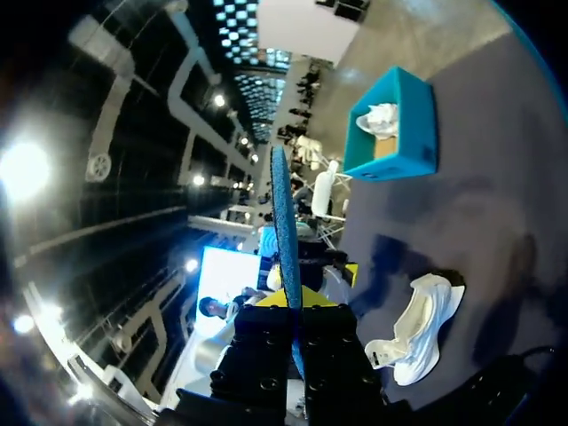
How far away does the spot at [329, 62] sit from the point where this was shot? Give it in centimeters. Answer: 457.8 centimeters
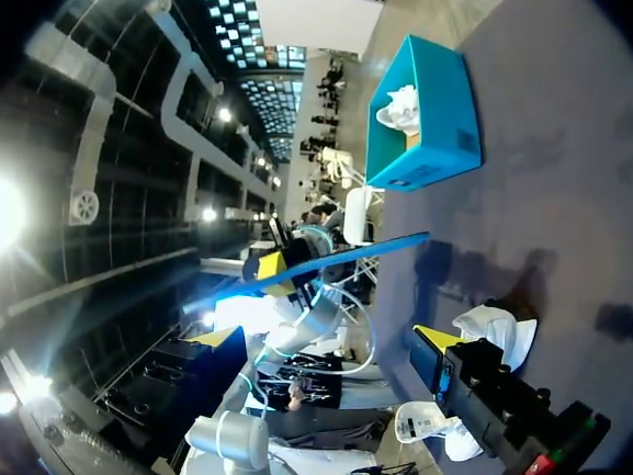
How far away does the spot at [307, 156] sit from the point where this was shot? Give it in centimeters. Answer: 677.6 centimeters
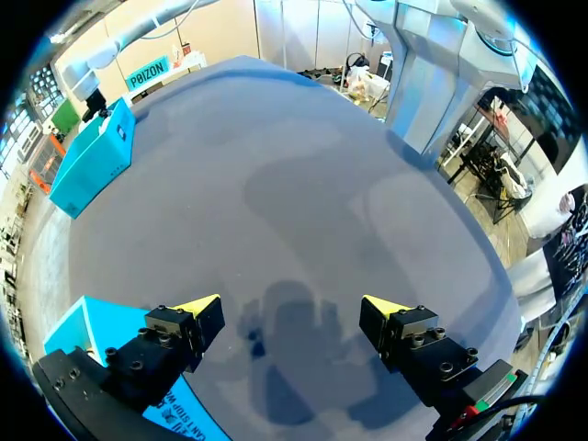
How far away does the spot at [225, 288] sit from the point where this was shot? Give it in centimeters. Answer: 25.7 centimeters
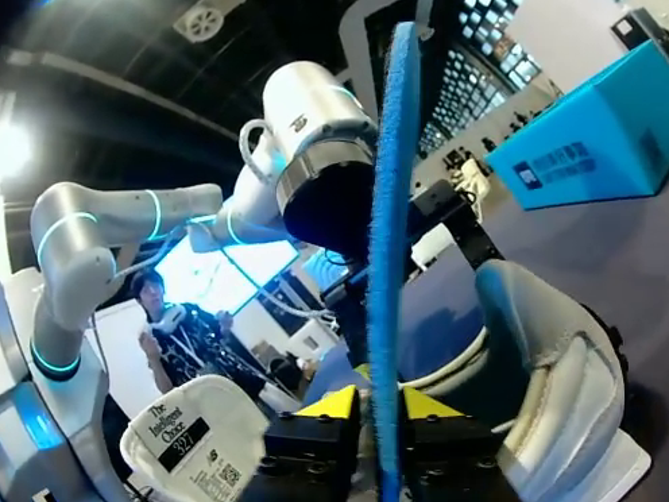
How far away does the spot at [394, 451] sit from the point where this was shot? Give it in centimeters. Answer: 7.1 centimeters
